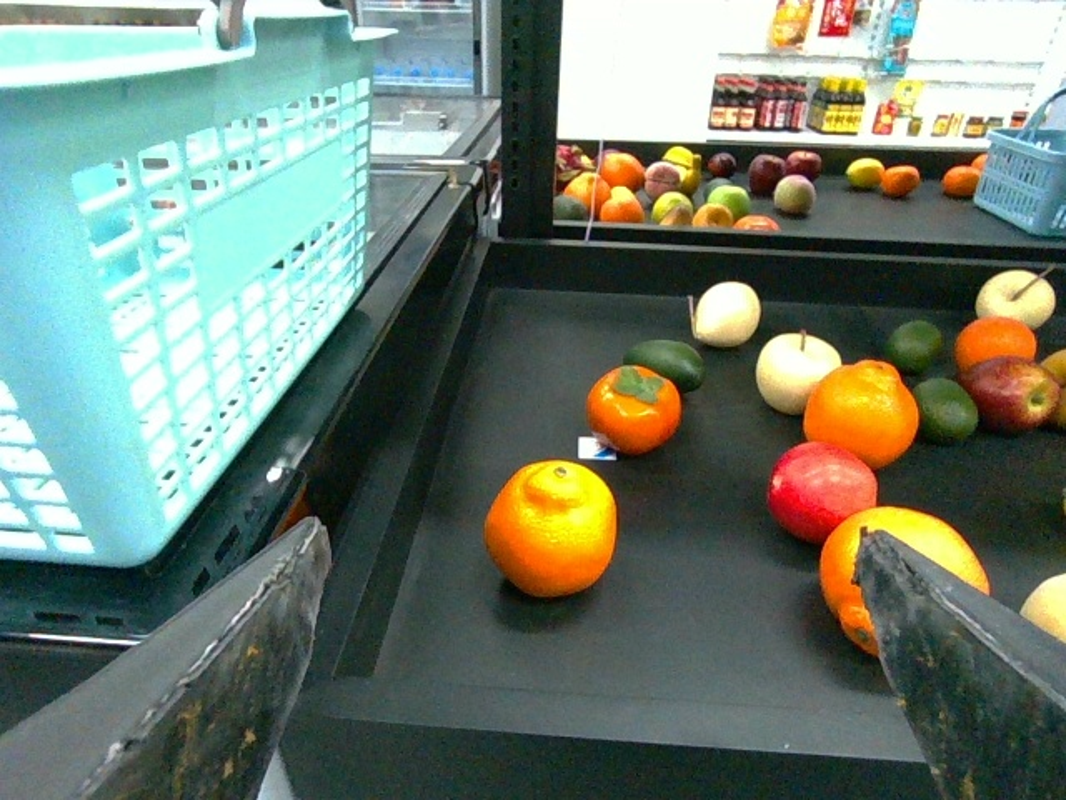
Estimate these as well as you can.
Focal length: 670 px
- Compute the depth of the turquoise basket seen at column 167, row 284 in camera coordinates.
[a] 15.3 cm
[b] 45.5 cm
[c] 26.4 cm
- c
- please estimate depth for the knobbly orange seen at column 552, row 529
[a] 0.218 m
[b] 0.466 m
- b
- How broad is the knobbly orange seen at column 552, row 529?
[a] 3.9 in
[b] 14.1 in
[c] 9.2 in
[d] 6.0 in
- a
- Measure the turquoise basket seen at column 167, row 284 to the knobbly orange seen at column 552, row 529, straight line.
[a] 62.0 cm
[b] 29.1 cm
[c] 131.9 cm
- b
